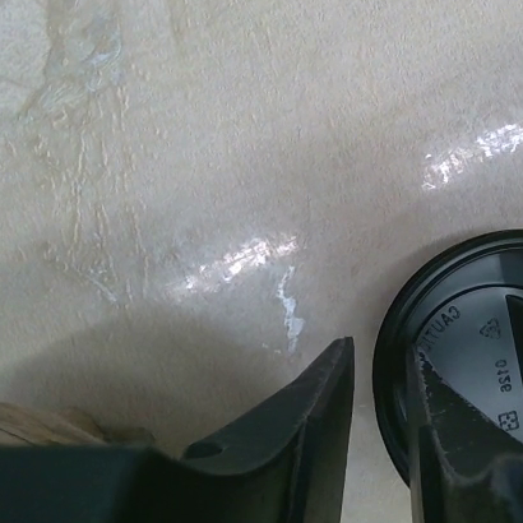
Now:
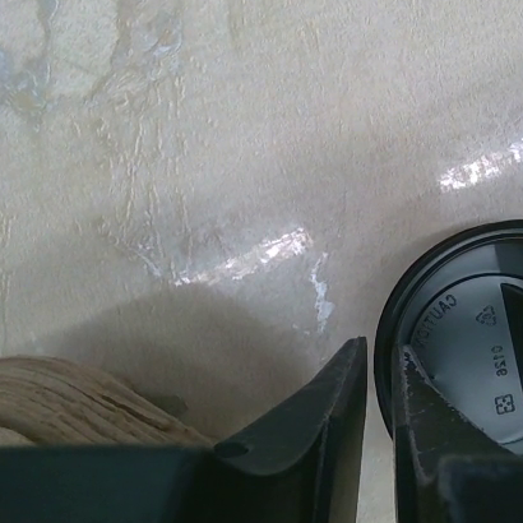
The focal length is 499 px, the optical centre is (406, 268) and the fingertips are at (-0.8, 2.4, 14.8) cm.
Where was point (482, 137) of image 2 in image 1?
[451, 135]
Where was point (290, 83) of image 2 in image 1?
[242, 88]
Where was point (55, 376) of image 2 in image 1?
out of view
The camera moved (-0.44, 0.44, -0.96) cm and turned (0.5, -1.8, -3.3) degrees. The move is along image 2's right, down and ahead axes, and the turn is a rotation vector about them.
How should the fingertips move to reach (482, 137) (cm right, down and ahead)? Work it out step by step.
Same point in image 1: (451, 135)
Lens distortion: small
With the camera's turn undone = (451, 135) rotated by (-0.5, 1.8, 3.3) degrees = (474, 142)
Parallax in x = 474 - 482 = -8 px, too small to triangulate
Depth ≈ 17.5 cm
Right of the camera = (x - centre x) × depth / focal length = (482 - 406) × 17.5 / 499 = 2.7 cm
Down from the camera = (y - centre y) × depth / focal length = (137 - 268) × 17.5 / 499 = -4.6 cm
From the fingertips = (right, down, depth) - fingertips = (2.7, -4.6, 17.5) - (-0.8, 2.4, 14.8) = (3.5, -7.0, 2.7) cm
Between the fingers? no
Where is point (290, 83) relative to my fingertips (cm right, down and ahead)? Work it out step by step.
Same point in image 1: (242, 88)
Lens distortion: small
With the camera's turn undone = (242, 88) rotated by (-0.5, 1.8, 3.3) degrees = (270, 86)
Parallax in x = 270 - 290 = -20 px
Pixels from centre = 270 - 406 = -136 px
Depth = (focal length × move right - pixels from centre × move ahead) / parallax = (499 × (-0.44) - (-136) × (-0.96)) / (-20) = (-219.56 - 130.56) / (-20) = -350.12 / (-20) = 17.5 cm
Right of the camera = (x - centre x) × depth / focal length = (290 - 406) × 17.5 / 499 = -4.1 cm
Down from the camera = (y - centre y) × depth / focal length = (83 - 268) × 17.5 / 499 = -6.5 cm
From the fingertips = (right, down, depth) - fingertips = (-4.1, -6.5, 17.5) - (-0.8, 2.4, 14.8) = (-3.3, -8.9, 2.7) cm
Between the fingers? no
